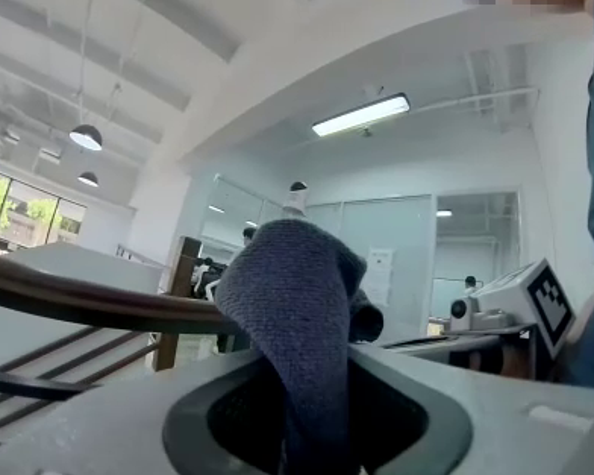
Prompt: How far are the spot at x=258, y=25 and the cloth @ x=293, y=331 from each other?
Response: 127.2 inches.

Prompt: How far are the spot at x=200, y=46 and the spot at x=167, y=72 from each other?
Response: 34.4 inches.

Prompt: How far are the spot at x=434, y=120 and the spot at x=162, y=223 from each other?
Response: 159.6 inches.

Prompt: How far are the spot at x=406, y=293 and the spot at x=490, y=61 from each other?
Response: 101.7 inches.

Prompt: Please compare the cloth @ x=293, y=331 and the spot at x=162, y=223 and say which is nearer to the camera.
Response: The cloth @ x=293, y=331.

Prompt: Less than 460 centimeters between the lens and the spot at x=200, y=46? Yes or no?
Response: Yes.

